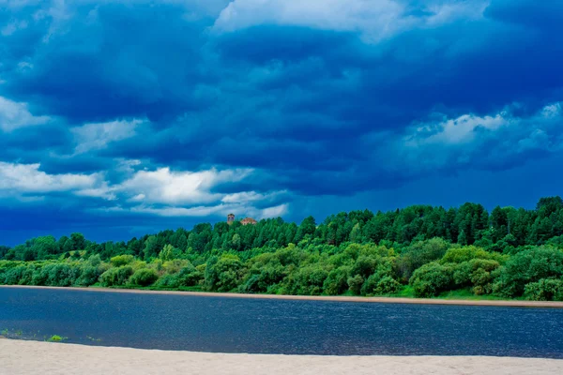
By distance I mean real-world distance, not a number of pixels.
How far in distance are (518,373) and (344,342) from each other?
62.0 ft

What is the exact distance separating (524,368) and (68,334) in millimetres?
35707

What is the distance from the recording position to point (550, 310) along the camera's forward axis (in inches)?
2800

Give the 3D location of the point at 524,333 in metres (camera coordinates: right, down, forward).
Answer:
(20.91, 12.58, 46.69)

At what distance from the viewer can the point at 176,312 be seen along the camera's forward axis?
71.6 metres

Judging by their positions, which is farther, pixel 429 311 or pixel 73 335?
pixel 429 311

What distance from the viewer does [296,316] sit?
6650 centimetres

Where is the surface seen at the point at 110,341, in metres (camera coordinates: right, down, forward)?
(-12.68, 11.43, 40.09)

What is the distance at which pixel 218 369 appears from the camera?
78.0 feet

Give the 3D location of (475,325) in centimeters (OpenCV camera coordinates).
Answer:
(1898, 1356, 5303)

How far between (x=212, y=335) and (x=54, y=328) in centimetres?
1584

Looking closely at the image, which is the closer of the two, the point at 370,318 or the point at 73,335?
the point at 73,335

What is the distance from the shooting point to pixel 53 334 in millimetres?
45156

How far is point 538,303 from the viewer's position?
78875mm

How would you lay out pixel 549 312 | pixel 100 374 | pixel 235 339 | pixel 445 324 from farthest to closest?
pixel 549 312 > pixel 445 324 > pixel 235 339 > pixel 100 374

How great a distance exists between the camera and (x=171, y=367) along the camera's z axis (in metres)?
24.4

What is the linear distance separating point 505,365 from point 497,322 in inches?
1342

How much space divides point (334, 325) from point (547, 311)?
1283 inches

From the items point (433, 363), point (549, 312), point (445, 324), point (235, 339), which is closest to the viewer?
point (433, 363)

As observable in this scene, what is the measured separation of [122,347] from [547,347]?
28854mm

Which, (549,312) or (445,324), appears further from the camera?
(549,312)

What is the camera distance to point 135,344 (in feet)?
126

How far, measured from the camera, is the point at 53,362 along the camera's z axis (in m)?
25.2
